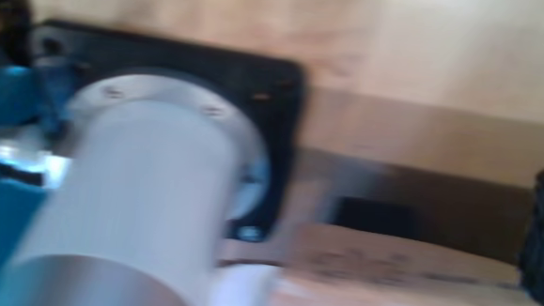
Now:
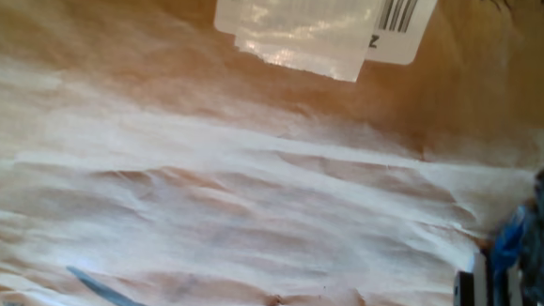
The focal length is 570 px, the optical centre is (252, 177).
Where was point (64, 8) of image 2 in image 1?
out of view
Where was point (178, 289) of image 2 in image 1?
out of view
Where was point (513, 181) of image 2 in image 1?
out of view
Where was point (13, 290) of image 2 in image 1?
out of view
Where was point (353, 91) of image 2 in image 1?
out of view
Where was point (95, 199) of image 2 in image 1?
out of view
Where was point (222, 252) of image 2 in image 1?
out of view
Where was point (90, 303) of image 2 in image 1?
out of view
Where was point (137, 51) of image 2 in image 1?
out of view
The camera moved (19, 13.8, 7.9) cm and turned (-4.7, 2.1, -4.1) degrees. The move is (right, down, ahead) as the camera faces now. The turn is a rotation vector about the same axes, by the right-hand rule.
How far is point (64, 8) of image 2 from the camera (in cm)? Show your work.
Same point in image 1: out of view, so can't triangulate
Depth by eye ≈ 21.0 cm
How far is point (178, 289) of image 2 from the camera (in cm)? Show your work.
Same point in image 1: out of view, so can't triangulate
Depth by eye ≈ 43.4 cm
